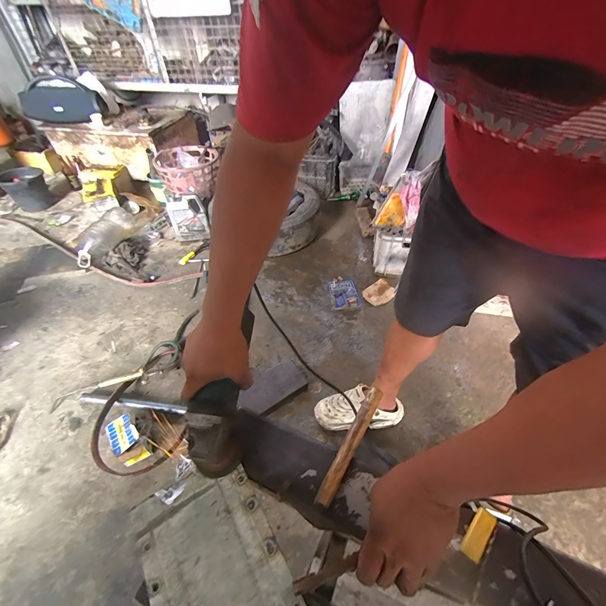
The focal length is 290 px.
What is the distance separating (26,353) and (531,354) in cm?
166.0

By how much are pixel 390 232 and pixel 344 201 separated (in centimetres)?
84.7

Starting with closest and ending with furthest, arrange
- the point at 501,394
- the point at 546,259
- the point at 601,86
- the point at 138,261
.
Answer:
the point at 601,86, the point at 546,259, the point at 501,394, the point at 138,261

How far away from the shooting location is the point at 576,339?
47.1cm

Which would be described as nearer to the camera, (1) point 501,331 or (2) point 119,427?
(2) point 119,427

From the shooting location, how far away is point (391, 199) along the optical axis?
144.4 cm

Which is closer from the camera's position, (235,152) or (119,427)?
(235,152)

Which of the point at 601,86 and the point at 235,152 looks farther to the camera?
the point at 235,152

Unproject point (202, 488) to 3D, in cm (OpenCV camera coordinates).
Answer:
(-15.4, 28.2, 44.7)

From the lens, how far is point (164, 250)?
1.661m

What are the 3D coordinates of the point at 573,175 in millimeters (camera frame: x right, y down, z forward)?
(253, -119, 274)

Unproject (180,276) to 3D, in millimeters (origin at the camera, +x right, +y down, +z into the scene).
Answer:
(-618, -132, 1482)

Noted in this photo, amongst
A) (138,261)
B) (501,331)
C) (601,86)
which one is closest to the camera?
(601,86)

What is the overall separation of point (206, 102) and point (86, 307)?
1.873 meters

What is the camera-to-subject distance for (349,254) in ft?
5.446

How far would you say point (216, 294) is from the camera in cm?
40.3

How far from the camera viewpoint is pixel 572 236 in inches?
12.44

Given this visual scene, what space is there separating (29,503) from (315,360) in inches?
38.32

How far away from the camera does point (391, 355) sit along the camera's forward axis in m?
0.873

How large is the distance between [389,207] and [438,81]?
123.9 cm

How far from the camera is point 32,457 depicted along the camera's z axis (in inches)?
36.47

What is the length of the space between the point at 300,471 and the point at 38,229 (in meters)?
2.140

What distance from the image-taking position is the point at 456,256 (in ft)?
1.795
